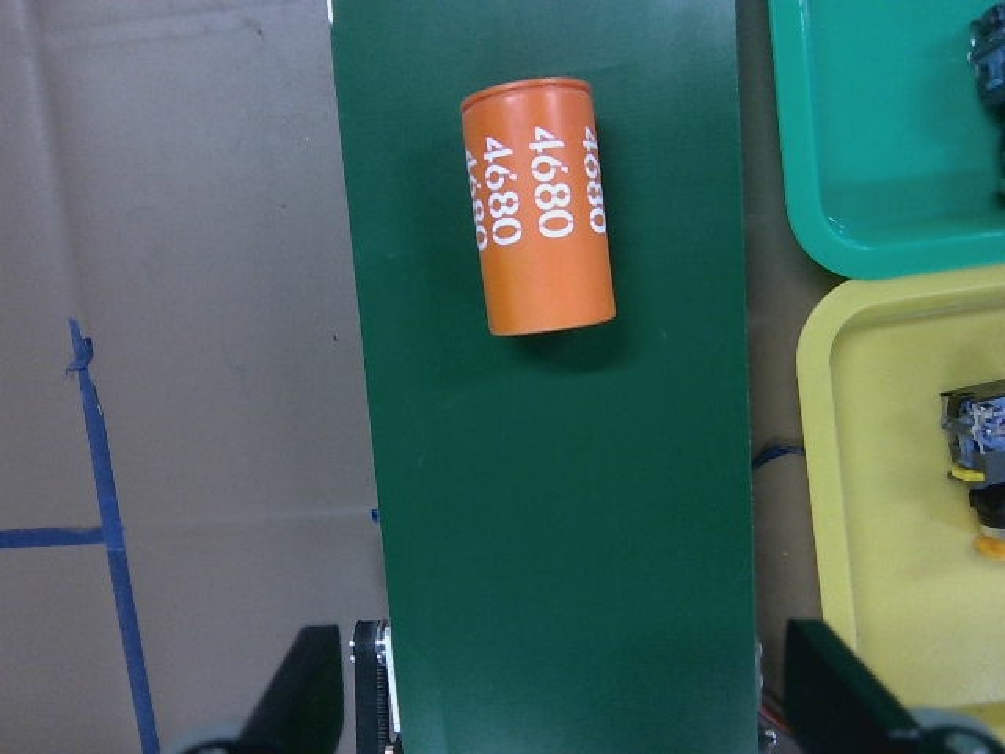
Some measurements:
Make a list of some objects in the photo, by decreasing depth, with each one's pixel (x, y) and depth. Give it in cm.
- yellow plastic tray: [903, 581]; 35.7 cm
- green plastic tray: [891, 150]; 32.7 cm
- dark green board: [566, 519]; 29.0 cm
- orange cylindrical battery: [533, 159]; 23.1 cm

